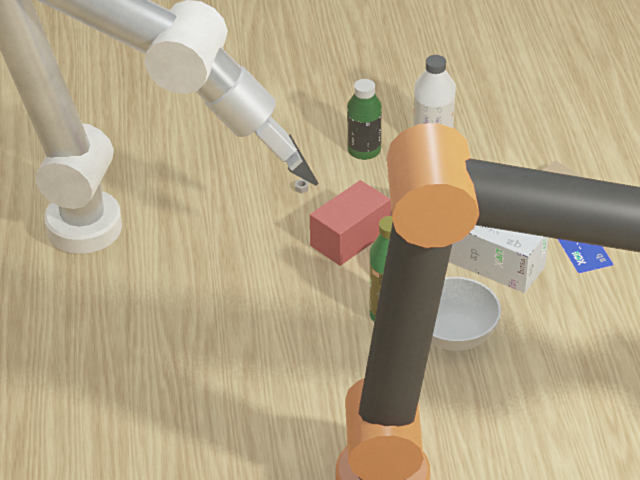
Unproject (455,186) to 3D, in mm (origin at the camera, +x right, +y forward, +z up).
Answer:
(135, 1706, 53)

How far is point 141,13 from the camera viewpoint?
212.8cm

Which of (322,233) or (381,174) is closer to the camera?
(322,233)

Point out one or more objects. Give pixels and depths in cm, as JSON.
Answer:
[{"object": "bottle", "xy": [434, 94], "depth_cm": 248.6}]

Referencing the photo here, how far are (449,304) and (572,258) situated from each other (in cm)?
20.4

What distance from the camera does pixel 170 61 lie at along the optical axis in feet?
6.97

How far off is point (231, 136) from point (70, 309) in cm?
42.0

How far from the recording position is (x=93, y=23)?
2.14 meters

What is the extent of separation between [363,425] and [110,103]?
88.3 cm

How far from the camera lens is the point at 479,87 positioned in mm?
2675

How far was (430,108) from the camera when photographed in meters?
2.50

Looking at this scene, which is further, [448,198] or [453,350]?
[453,350]

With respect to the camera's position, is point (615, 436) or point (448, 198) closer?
point (448, 198)

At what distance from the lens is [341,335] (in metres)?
2.29

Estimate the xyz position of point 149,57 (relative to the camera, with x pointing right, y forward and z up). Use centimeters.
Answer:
(-21.3, 212.9, 22.8)

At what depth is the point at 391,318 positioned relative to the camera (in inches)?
73.32

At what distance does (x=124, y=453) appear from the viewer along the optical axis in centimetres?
214.4

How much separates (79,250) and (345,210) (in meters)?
0.38
